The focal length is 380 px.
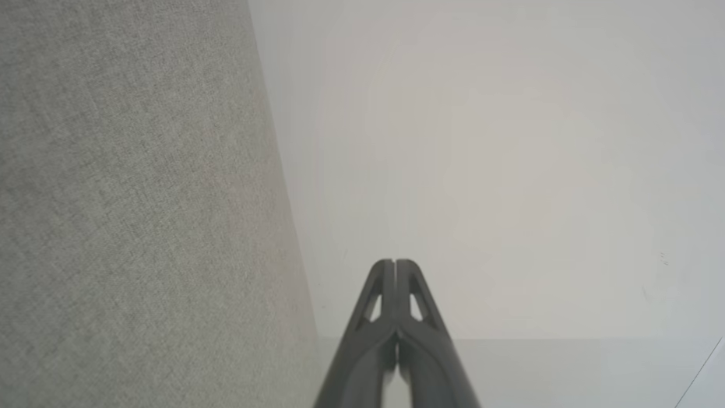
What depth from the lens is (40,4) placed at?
5.88 inches

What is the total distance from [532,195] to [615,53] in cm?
16.3

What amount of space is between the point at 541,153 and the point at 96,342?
0.39 meters

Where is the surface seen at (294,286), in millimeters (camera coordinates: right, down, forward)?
(-80, 98, 465)

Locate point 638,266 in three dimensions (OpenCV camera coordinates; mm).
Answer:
(344, 78, 442)

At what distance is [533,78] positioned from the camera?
1.170 ft

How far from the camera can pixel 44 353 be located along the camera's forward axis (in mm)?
148

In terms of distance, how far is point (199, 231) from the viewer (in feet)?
0.80

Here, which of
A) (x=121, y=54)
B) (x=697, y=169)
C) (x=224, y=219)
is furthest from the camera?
(x=697, y=169)

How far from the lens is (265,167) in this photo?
0.36 meters

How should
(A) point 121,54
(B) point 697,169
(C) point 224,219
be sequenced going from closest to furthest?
(A) point 121,54 < (C) point 224,219 < (B) point 697,169

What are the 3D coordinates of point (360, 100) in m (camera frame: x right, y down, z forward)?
(-0.002, -0.107, 0.398)

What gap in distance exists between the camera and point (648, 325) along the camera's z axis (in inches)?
20.18

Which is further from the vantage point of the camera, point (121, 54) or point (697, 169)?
point (697, 169)

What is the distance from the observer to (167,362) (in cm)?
21.2

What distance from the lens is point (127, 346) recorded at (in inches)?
7.33

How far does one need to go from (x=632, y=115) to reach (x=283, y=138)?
36.6cm

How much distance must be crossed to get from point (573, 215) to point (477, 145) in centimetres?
14.5

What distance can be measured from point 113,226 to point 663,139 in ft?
1.52

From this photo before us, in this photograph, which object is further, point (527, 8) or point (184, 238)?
point (527, 8)

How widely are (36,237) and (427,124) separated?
0.33 m

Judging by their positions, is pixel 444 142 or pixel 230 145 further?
pixel 444 142

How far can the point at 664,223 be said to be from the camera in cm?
40.7
